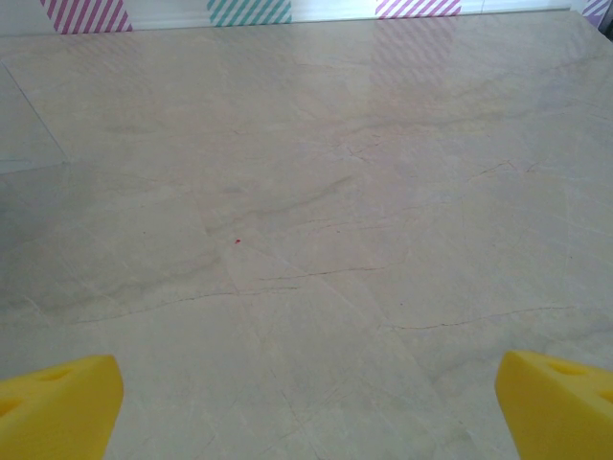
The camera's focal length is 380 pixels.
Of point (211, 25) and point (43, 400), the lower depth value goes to point (43, 400).
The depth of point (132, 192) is 9.5 inches.
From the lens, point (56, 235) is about 8.7 inches away.
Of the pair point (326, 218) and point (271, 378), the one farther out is point (326, 218).
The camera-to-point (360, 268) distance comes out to 7.7 inches.
